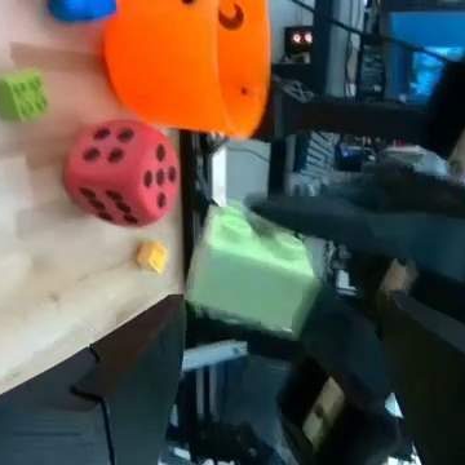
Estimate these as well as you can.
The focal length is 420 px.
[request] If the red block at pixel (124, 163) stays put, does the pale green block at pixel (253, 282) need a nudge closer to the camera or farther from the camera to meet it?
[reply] farther
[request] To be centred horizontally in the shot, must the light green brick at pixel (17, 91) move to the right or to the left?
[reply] right
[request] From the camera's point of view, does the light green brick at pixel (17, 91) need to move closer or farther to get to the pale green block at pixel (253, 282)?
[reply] closer
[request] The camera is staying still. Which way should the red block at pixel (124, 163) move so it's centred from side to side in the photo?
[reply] right
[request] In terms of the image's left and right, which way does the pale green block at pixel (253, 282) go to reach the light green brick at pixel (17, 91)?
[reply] left
